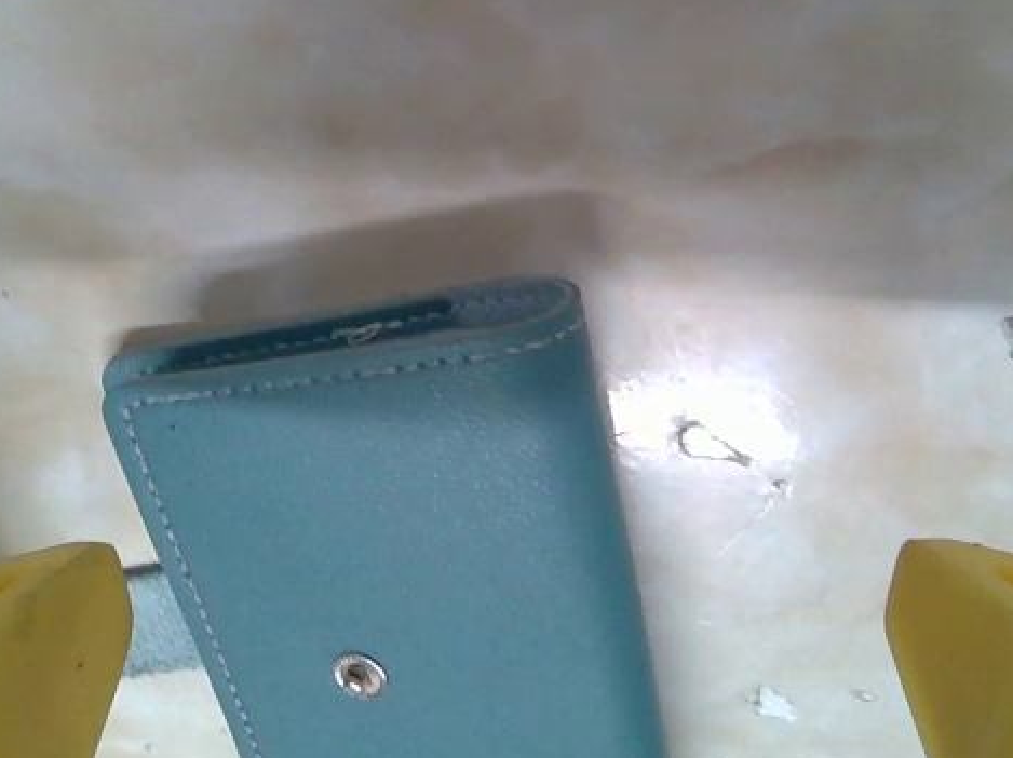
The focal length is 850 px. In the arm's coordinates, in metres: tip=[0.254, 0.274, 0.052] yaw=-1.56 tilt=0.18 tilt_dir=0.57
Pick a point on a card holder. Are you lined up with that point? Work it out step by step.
Card holder: at (396, 556)
Spot straight below the gripper: (523, 472)
Error right in the image ≈ -0.018 m
Error up in the image ≈ -0.015 m
Image right, in the arm's axes = (cos(yaw), sin(yaw)) = (cos(-1.56), sin(-1.56)) = (0.011, -1.000)
Image up, in the arm's axes = (-sin(yaw), cos(yaw)) = (1.000, 0.011)
Move = error right × image right + error up × image up = -0.018 × (0.011, -1.000) + (-0.015) × (1.000, 0.011) = (-0.015, 0.018) m
New position = tip + move = (0.254, 0.274) + (-0.015, 0.018) = (0.239, 0.292) m
Length of the move = √((-0.015)² + 0.018²) = 0.023 m
Lined up (within 0.02 m)? 0.023 ≥ 0.02, so no
